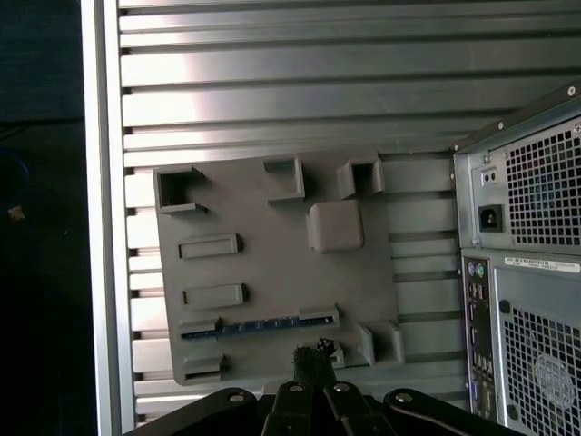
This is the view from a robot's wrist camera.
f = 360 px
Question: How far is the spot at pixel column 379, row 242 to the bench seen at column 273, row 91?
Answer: 0.180 m

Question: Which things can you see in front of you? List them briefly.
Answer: Grey plate with raised holders, thin blue strip, computer case, slatted surface, black gripper

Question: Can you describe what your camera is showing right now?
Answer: A grey plate with raised holders and a thin blue strip lies on a slatted surface, with a computer case on the right and a black gripper at the bottom.

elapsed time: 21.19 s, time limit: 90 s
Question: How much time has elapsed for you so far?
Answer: 21.19 s

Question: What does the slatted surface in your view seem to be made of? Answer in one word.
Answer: Metal

